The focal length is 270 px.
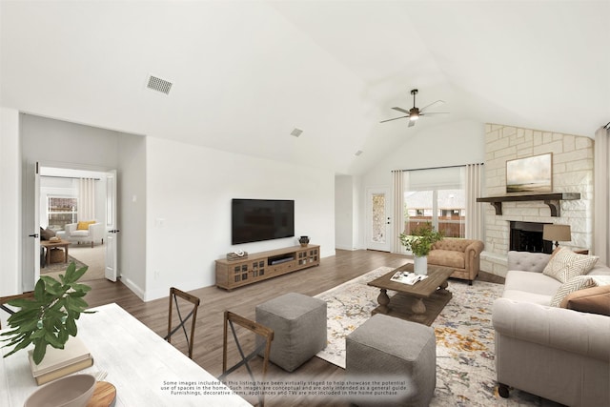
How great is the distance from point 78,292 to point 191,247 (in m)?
3.53

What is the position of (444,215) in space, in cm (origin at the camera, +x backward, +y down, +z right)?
(-709, 33, 373)

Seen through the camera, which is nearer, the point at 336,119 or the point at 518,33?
the point at 518,33

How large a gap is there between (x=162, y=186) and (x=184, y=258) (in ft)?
3.95

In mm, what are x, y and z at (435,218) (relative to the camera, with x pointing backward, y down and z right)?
(-7223, 415, 3540)

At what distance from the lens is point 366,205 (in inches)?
336

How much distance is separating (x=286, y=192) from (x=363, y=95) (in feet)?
8.51

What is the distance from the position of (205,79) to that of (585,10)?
3.50 m

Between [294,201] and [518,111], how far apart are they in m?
4.49

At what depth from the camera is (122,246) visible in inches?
187

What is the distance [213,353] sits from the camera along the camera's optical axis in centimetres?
254

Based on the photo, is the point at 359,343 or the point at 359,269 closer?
the point at 359,343

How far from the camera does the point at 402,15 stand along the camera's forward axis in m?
2.86

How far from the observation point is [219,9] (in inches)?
104

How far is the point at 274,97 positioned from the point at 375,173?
5.08 m

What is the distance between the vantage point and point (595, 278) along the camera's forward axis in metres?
2.09

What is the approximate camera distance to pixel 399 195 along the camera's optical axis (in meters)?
7.71

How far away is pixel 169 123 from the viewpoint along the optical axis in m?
3.79

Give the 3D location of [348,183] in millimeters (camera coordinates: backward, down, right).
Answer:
(-8477, -639, 1385)

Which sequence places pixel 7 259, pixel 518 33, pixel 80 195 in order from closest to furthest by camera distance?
pixel 518 33 < pixel 7 259 < pixel 80 195

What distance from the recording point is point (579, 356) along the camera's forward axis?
166cm

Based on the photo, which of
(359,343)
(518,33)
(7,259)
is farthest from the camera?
(7,259)

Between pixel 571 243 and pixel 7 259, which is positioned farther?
pixel 571 243
